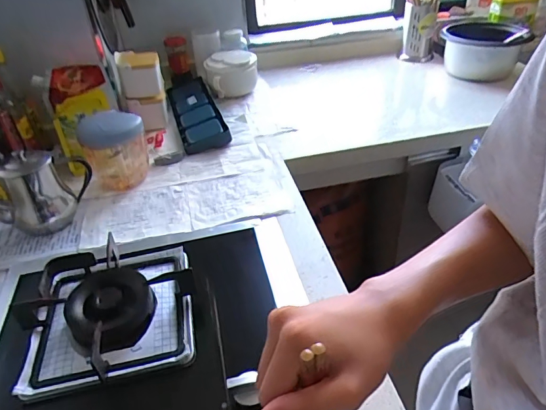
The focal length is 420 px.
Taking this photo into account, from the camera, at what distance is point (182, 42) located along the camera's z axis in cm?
116.0

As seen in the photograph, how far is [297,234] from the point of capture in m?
0.72

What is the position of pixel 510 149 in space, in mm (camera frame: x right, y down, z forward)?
(175, -41, 312)

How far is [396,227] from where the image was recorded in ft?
4.81

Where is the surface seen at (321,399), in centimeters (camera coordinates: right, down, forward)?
(2.9, 11.6, 25.3)

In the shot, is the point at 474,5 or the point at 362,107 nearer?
the point at 362,107

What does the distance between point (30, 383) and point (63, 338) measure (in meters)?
0.06

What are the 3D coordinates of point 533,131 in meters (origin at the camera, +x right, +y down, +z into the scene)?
(0.171, -0.048, 0.277)

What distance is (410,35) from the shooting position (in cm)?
140.7

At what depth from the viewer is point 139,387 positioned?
566 millimetres

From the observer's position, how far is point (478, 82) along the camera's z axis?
1207 millimetres

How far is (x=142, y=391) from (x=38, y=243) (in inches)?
13.11

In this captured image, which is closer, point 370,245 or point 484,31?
point 484,31

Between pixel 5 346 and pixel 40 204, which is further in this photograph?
pixel 5 346

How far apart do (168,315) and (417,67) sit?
1.20m

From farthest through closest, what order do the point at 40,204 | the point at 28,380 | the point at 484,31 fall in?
the point at 484,31
the point at 40,204
the point at 28,380

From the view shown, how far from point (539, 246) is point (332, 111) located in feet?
3.78

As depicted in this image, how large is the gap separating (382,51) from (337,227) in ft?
2.08

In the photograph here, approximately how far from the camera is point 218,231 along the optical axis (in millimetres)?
725

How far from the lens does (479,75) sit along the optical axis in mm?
1212

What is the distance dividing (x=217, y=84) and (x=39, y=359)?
827 mm

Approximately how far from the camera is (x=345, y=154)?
37.12 inches

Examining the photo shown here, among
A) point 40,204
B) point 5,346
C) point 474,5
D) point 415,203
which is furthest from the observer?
point 474,5
